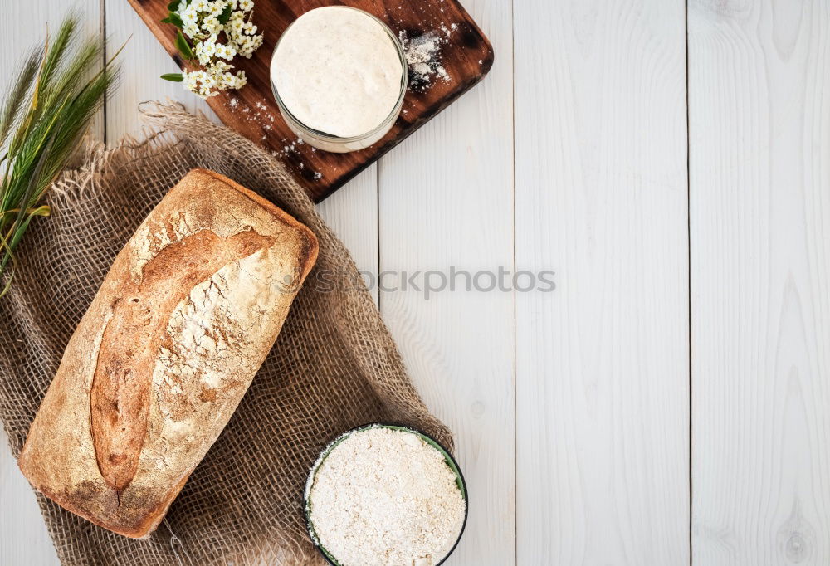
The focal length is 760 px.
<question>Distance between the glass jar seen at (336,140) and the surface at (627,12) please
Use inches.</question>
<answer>Estimated: 10.4 in.</answer>
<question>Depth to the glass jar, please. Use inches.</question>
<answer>Close to 20.1 in.</answer>
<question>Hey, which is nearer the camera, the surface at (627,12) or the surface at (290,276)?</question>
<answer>Closer: the surface at (290,276)</answer>
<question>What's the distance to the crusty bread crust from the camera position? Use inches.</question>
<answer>Maybe 19.2 in.</answer>
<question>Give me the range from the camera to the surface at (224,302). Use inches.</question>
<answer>About 19.4 in.</answer>
